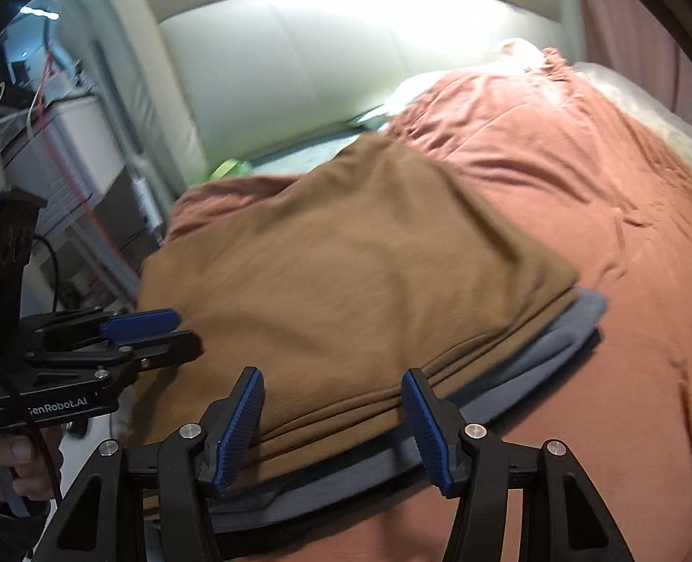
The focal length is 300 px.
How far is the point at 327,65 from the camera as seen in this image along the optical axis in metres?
0.57

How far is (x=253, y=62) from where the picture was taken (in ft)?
1.65

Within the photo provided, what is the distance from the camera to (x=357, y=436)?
0.367 ft

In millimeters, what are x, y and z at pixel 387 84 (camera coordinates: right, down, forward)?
(107, -483, 645)

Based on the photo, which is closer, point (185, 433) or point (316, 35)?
point (185, 433)

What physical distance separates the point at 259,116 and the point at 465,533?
685mm

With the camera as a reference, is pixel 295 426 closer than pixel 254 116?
Yes

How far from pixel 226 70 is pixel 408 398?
666 millimetres

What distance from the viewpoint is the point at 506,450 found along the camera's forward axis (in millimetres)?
63

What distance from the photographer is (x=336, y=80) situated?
0.59 meters

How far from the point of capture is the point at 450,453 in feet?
0.21

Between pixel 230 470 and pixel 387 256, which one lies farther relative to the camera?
pixel 387 256

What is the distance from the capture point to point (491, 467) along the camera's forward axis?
0.188 ft

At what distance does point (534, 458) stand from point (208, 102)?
0.69m

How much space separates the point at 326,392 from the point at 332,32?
0.74 meters

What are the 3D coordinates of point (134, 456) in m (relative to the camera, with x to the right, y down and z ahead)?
(-0.057, 0.047, 0.059)

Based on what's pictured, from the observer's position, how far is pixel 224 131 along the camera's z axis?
55.2 cm
